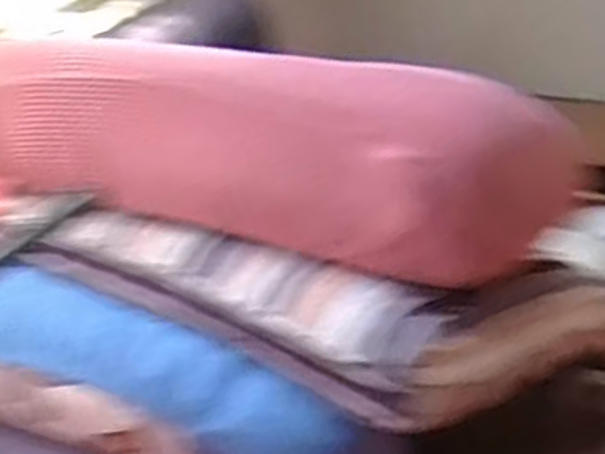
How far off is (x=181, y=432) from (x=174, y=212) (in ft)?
0.807

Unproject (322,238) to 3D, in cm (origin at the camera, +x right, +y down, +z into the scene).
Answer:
(2.0, 1.2, 97.3)

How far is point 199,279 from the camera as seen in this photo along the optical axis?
1.031 m

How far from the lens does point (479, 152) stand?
2.818ft

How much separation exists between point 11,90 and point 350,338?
565mm

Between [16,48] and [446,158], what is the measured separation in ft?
2.131

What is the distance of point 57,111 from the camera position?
1.163 meters

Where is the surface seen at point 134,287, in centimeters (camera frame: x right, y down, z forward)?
(-19.3, 7.0, 107.5)

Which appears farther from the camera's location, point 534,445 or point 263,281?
point 534,445

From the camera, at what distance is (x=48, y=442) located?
43.28 inches

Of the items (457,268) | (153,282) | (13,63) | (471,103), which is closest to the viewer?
(471,103)

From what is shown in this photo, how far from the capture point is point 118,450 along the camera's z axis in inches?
42.06

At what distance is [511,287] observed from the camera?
3.810 ft

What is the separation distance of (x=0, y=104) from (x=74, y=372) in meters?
0.369

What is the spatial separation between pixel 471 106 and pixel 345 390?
292 mm

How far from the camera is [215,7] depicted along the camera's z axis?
2.123 meters

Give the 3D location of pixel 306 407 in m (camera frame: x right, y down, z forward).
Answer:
(0.004, 0.189, 0.986)

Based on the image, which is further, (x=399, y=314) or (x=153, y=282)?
(x=153, y=282)

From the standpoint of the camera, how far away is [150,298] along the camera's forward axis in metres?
1.067

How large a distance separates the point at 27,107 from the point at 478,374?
2.122 feet

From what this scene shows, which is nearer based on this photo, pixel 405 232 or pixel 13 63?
pixel 405 232

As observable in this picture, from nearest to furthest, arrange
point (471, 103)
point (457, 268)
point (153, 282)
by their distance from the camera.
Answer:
1. point (471, 103)
2. point (457, 268)
3. point (153, 282)

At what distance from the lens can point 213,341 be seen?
102.1 cm
